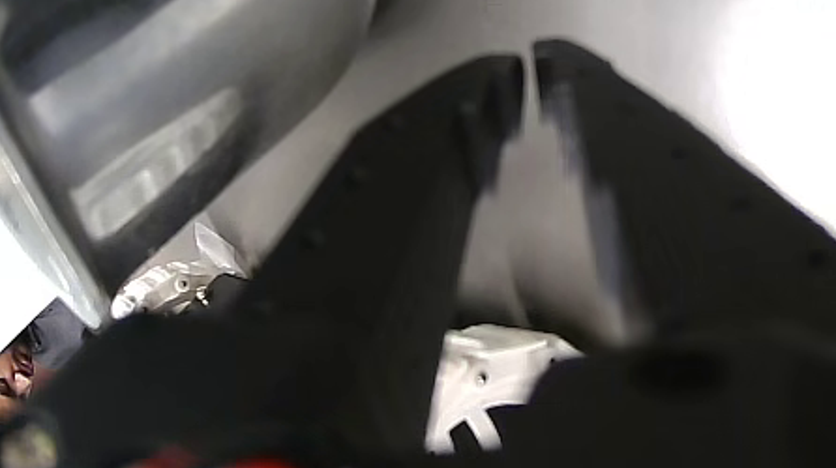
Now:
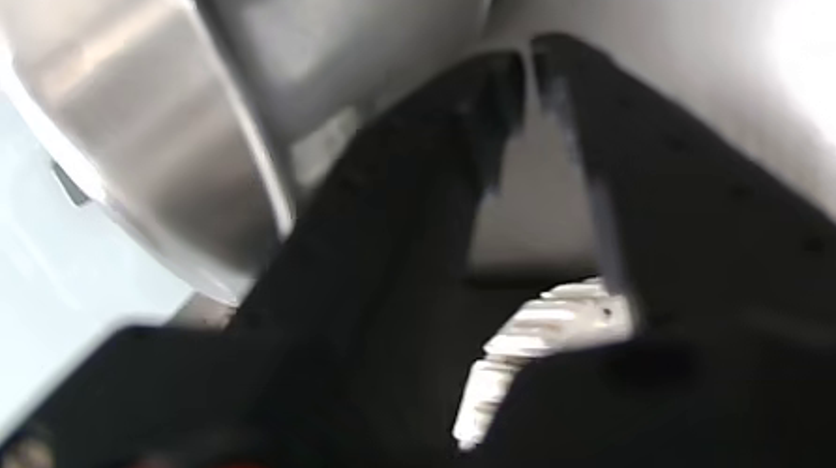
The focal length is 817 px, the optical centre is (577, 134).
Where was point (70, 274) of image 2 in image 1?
out of view
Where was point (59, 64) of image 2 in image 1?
out of view
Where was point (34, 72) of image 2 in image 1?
out of view
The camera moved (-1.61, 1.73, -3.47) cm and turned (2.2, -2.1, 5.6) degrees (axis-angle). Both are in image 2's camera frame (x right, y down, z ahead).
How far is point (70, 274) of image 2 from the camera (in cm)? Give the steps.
Match in image 1: out of view, so can't triangulate
Depth ~ 48.8 cm
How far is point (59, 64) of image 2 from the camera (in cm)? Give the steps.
Match in image 1: out of view, so can't triangulate
Depth ~ 25.8 cm
